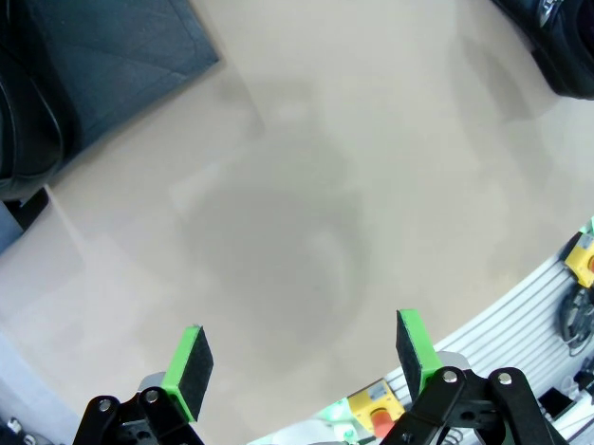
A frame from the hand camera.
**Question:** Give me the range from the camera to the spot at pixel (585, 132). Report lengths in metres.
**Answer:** 0.324 metres from the camera.

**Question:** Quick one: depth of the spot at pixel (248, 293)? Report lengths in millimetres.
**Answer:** About 340 millimetres.

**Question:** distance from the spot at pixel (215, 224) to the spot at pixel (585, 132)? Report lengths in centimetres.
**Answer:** My estimate is 46.9 centimetres.

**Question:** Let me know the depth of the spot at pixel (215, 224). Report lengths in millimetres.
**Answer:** Depth: 318 millimetres.

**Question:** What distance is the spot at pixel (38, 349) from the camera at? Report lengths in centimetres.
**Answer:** Depth: 34.0 centimetres.

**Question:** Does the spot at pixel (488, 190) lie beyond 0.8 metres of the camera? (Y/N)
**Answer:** N

